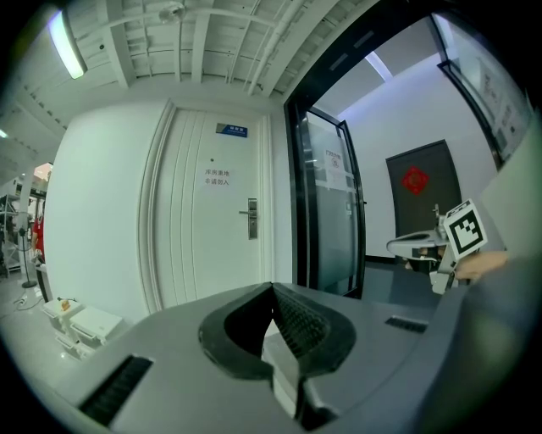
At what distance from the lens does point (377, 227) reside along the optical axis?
3377 mm

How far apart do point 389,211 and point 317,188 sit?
11.800ft

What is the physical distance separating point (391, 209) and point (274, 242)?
4.00 metres

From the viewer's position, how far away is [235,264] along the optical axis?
957 millimetres

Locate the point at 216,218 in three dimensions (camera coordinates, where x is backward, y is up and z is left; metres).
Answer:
(-0.942, -0.008, 0.436)

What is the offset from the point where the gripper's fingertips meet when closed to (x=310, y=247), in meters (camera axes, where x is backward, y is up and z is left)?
(-0.920, -0.204, -0.308)

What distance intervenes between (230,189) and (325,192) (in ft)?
2.94

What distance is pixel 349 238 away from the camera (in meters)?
1.33

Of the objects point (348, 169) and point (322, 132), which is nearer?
point (322, 132)

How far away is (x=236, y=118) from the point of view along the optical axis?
111.6 cm

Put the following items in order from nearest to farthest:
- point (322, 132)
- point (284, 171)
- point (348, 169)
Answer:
point (284, 171) → point (322, 132) → point (348, 169)

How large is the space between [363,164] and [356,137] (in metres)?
1.12

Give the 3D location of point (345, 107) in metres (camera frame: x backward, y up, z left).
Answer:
(-3.589, 4.215, -2.770)

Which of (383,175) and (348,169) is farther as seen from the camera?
(383,175)

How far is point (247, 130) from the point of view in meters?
1.15

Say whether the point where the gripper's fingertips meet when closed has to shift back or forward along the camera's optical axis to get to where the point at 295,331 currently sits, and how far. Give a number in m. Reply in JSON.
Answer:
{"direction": "back", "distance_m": 0.042}

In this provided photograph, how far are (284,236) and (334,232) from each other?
53.2cm

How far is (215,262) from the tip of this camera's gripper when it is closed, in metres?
0.95

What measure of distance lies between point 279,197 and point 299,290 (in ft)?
3.63

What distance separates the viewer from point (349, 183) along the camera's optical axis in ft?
4.72

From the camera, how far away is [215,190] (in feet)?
3.16

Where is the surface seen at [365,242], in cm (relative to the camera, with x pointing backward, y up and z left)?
(-135.1, -30.4, -113.6)

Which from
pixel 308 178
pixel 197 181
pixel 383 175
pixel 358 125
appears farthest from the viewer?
pixel 358 125

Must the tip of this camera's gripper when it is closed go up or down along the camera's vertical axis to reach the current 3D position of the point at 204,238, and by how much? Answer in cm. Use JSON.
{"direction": "down", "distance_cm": 10.7}

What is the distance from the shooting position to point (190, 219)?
2.804 ft

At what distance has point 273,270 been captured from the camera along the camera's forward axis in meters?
1.04

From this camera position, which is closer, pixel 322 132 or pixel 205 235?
pixel 205 235
